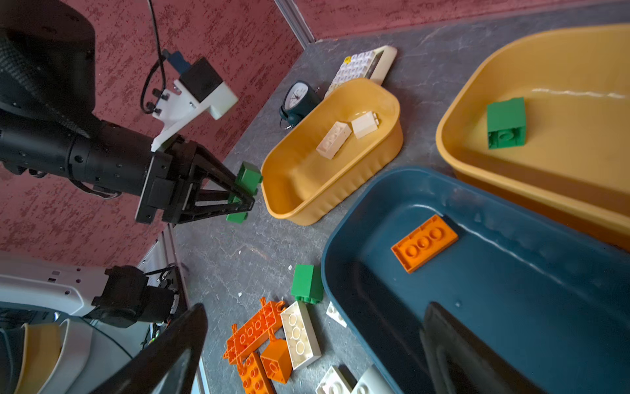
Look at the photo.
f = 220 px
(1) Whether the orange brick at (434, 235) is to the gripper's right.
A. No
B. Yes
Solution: B
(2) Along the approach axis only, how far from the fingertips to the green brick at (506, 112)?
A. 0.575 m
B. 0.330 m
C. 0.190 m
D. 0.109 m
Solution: C
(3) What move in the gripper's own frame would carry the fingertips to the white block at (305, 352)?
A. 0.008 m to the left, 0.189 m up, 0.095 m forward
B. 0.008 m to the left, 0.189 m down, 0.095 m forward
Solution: B
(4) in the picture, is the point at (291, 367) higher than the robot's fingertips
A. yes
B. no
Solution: B
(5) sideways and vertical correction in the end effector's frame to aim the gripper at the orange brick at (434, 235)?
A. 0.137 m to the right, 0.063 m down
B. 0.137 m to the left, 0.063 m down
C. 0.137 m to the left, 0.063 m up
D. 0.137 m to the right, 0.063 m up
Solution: A
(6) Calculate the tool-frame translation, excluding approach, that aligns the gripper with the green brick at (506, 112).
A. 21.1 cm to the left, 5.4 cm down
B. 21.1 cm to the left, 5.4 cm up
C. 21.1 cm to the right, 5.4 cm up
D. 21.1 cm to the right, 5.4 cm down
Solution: C
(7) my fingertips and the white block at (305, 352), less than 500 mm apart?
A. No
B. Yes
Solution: B
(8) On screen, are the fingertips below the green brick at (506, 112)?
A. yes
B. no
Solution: A
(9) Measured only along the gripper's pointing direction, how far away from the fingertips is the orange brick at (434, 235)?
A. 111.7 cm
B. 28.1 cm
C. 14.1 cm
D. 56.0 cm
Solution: C
